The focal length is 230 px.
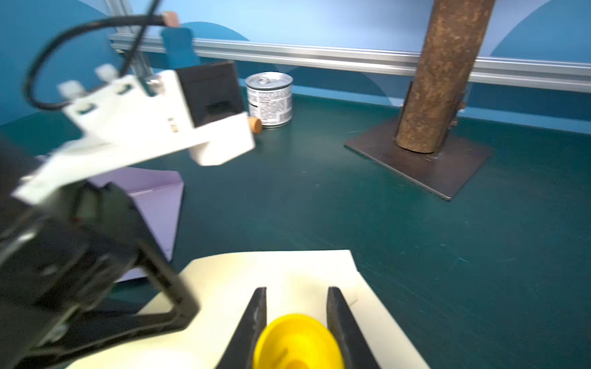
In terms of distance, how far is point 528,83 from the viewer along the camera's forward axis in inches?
12.91

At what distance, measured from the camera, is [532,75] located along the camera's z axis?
32.7 cm

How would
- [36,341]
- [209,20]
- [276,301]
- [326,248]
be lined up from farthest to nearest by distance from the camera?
[209,20]
[326,248]
[276,301]
[36,341]

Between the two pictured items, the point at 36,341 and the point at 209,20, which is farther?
the point at 209,20

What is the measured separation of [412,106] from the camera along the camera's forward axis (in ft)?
0.984

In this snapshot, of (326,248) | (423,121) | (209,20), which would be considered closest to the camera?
(326,248)

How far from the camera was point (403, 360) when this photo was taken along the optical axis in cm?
15.2

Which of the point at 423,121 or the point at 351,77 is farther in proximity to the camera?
the point at 351,77

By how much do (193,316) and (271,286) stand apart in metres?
0.058

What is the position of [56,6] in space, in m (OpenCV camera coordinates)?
(-0.480, -0.331, 0.424)

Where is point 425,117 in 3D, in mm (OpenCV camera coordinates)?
(166, -80, 293)

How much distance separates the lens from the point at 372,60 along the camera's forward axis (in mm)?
393

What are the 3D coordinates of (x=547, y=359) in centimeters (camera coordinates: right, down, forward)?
(16.2, 10.5, 15.6)

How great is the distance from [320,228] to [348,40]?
37.4 centimetres

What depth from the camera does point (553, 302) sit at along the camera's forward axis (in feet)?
0.602

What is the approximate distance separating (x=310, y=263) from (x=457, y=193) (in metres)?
0.201

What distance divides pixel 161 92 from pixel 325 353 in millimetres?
114

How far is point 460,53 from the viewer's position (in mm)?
237

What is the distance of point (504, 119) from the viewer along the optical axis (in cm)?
40.5

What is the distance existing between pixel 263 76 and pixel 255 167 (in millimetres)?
191

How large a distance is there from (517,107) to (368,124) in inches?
9.75

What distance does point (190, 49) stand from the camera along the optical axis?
107 mm
